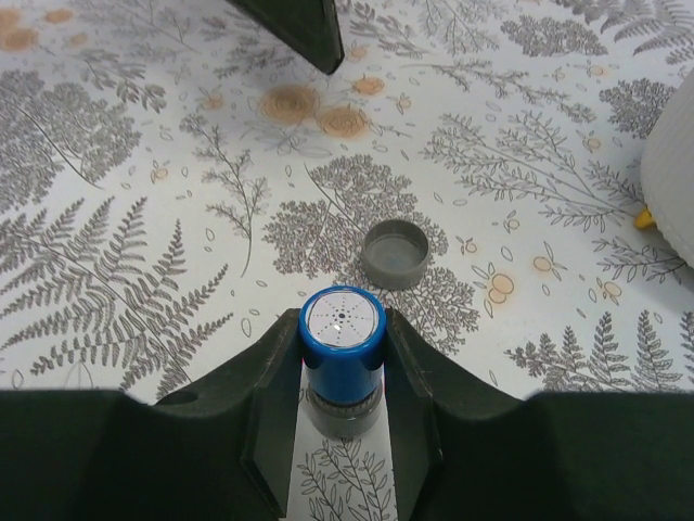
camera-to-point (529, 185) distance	23.9 centimetres.
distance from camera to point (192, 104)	28.5 centimetres.
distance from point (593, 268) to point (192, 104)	26.3 centimetres.
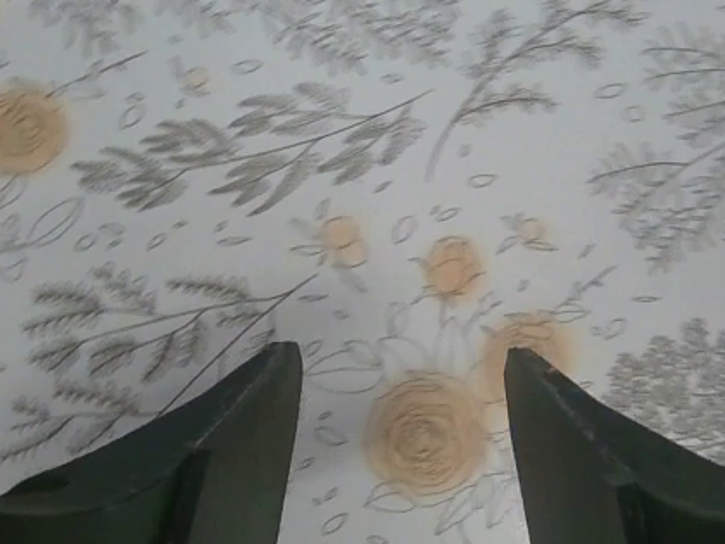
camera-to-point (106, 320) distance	21.6 centimetres.
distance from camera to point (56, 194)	21.7 centimetres.
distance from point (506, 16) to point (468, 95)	3.1 centimetres.
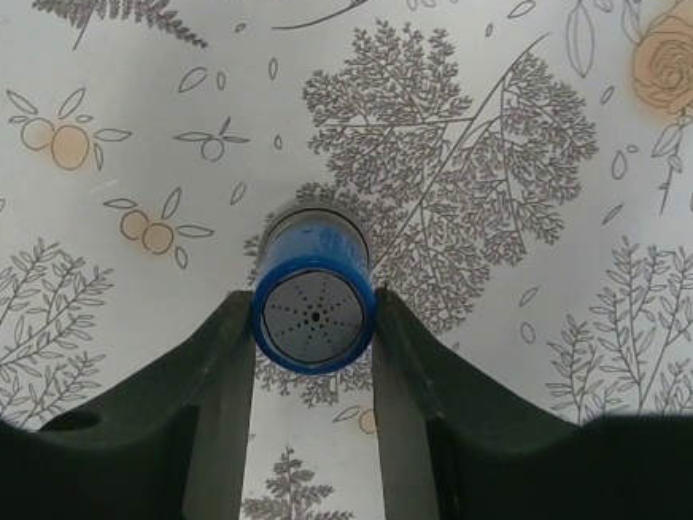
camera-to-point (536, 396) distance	21.1 centimetres.
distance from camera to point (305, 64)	17.9 centimetres.
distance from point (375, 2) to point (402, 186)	5.5 centimetres.
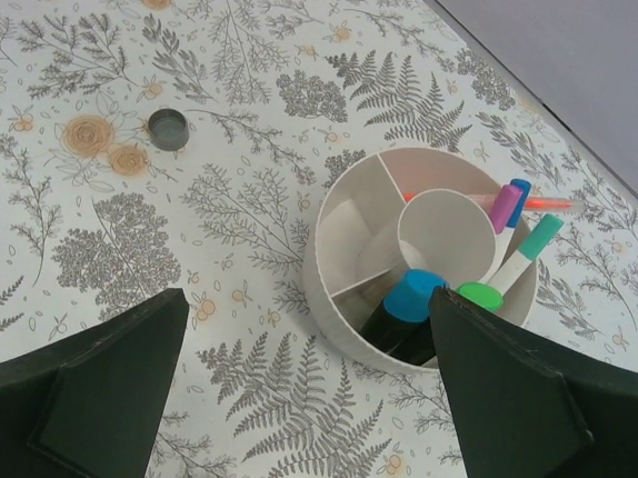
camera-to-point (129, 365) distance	10.2 centimetres.
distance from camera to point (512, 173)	42.3 centimetres.
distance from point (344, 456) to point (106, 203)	26.8 centimetres.
